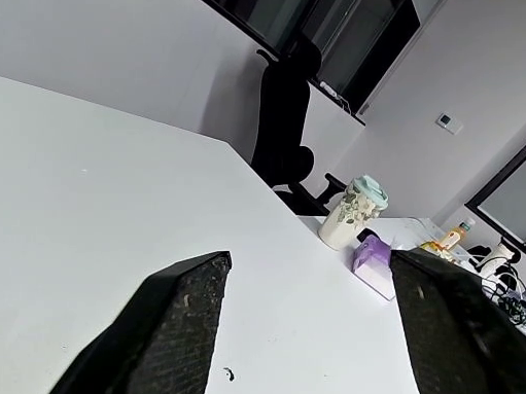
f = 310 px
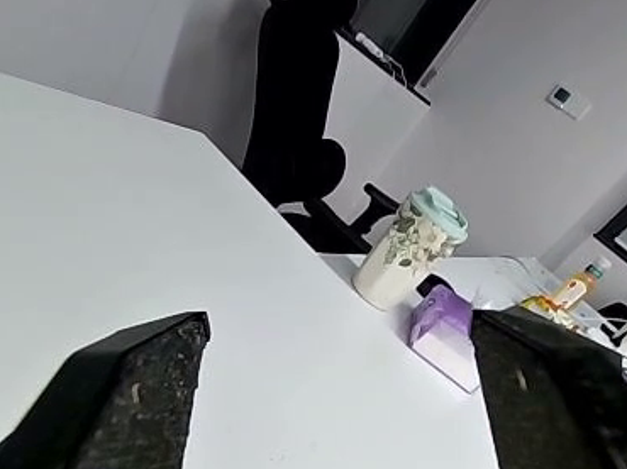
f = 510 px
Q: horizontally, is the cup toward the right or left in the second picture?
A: Right
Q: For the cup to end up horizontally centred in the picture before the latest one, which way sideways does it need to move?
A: Left
